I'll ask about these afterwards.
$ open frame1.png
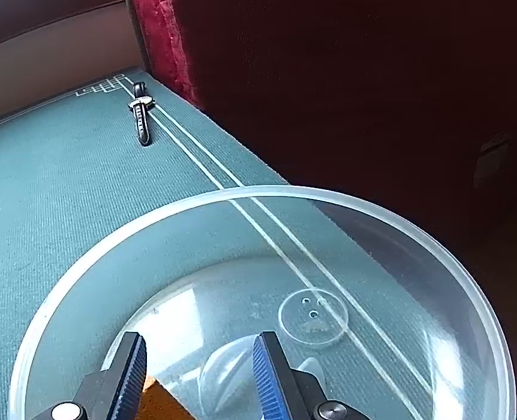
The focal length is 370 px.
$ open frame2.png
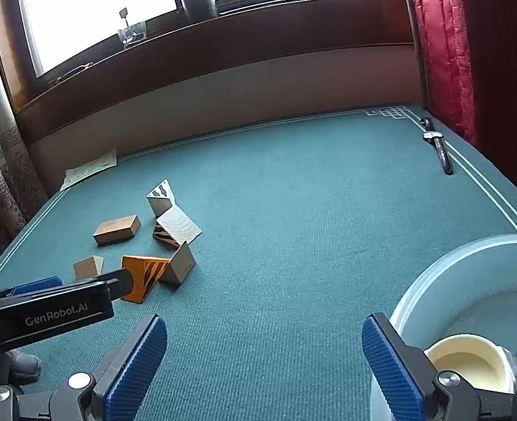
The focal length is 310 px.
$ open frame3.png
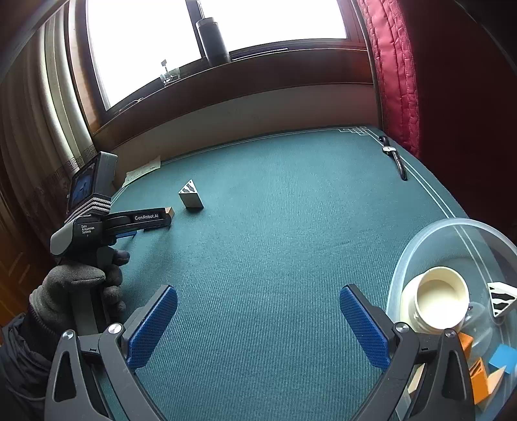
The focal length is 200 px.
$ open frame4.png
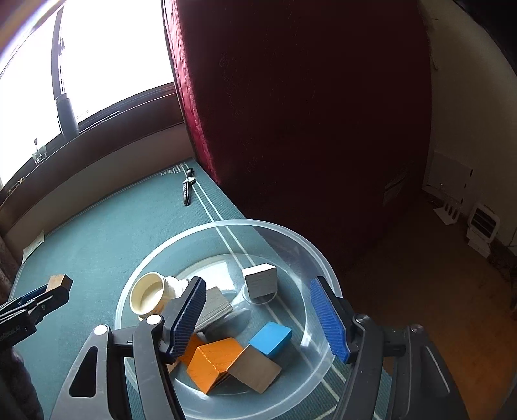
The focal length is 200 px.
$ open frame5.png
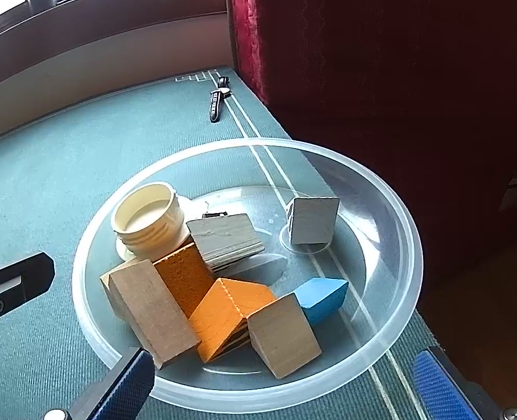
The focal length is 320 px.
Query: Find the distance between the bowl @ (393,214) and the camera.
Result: around 8.0 inches
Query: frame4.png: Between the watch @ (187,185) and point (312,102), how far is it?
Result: around 15.2 inches
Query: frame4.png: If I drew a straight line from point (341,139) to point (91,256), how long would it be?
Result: around 29.1 inches
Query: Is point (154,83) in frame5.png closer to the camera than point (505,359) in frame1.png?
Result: no
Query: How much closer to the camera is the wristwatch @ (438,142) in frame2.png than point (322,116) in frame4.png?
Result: 5.4 inches
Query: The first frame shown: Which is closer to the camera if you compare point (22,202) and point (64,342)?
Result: point (64,342)
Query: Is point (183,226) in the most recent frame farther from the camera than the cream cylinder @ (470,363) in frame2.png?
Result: yes
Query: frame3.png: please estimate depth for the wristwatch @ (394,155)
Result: around 10.7 inches
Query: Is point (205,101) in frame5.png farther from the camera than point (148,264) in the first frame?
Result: yes
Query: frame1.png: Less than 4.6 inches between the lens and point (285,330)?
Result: no
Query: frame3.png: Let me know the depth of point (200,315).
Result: around 6.7 inches
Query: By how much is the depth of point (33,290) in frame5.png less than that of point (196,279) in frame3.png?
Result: 3.7 inches
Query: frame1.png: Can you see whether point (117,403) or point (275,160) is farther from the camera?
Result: point (275,160)
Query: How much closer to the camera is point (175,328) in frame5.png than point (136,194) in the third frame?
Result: 10.7 inches
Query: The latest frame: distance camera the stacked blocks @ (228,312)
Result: around 6.3 inches
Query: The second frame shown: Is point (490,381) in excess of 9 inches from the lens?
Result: no
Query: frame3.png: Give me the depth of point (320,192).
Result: around 10.5 inches
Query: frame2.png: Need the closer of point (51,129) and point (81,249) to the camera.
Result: point (81,249)
